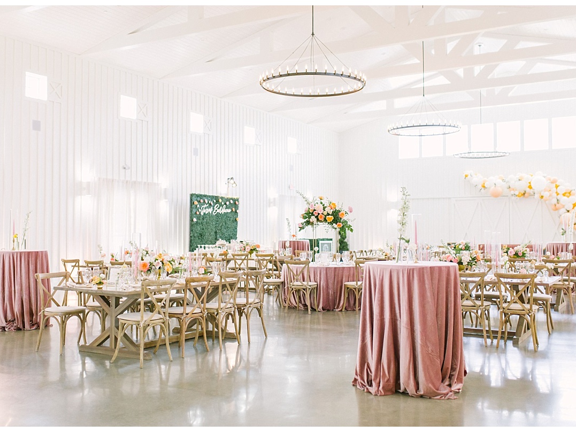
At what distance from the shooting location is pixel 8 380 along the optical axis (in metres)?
5.15

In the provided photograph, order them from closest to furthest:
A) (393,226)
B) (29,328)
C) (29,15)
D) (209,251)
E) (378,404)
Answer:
(378,404) < (29,328) < (29,15) < (209,251) < (393,226)

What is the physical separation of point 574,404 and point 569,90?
495 inches

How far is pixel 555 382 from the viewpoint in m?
5.12

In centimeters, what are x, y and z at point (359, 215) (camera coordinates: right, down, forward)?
(252, -3, 2045)

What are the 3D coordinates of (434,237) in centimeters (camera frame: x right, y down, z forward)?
(482, 72, 1926)

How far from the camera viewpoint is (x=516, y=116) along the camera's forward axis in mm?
17935

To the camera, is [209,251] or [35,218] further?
[209,251]

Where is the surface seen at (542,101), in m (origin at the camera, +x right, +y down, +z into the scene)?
(7.44, -3.34, 17.06)

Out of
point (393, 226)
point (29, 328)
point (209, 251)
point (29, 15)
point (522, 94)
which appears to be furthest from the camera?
point (393, 226)

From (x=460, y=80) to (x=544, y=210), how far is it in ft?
19.2

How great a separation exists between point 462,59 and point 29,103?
27.5 ft

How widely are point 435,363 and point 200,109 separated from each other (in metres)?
11.1

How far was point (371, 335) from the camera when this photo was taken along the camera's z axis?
4.87m

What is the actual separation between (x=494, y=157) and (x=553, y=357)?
11410 mm

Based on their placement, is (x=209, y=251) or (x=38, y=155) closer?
(x=38, y=155)

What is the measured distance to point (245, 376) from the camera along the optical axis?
17.3ft

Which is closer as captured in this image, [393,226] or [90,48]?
[90,48]

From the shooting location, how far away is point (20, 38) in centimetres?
1026

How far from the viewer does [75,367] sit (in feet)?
18.5

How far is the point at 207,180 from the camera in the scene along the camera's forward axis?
14.7 meters

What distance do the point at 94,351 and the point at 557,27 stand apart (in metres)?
11.6

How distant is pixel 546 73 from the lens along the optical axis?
12.9 meters
